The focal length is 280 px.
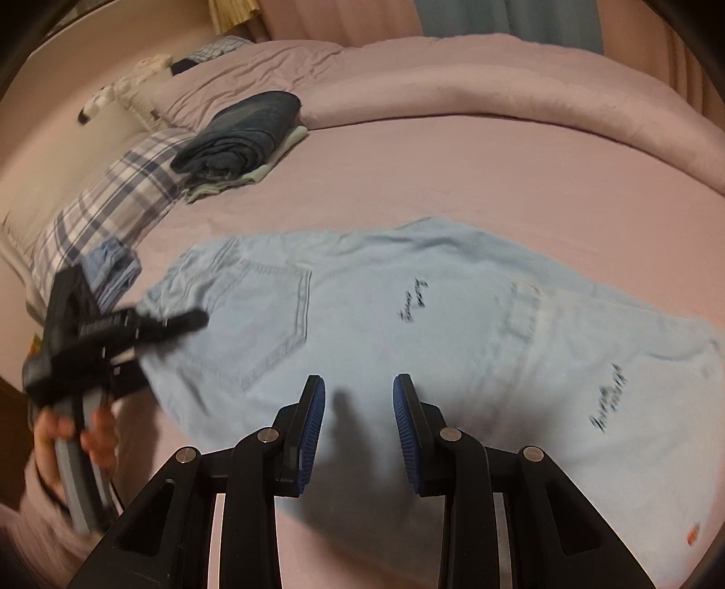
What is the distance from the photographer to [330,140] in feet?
1.407

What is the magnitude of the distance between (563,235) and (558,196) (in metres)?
0.062

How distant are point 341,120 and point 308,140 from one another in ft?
0.244

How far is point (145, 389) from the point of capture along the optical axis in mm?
197

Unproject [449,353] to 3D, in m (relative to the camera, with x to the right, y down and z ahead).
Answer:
(0.046, 0.024, 0.141)

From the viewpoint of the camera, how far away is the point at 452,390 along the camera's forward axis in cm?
12.9

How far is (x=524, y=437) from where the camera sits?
106 mm

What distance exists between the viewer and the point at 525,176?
0.759ft

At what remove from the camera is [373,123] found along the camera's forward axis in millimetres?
434

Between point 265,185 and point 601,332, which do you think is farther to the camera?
point 265,185

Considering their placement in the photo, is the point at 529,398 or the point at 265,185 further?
the point at 265,185

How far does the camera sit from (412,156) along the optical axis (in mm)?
308

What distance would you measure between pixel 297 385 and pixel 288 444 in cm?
8.3

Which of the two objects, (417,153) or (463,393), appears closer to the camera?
(463,393)

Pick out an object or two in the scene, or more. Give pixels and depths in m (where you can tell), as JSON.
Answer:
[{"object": "rolled pink duvet", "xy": [499, 91], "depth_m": 0.299}, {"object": "plaid pillow", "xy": [113, 204]}, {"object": "pink bed sheet", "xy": [453, 181], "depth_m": 0.249}]

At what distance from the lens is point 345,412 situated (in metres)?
0.139

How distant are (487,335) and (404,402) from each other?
2.92 inches

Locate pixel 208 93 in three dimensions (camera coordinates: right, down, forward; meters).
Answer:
(-0.453, -0.631, 0.553)
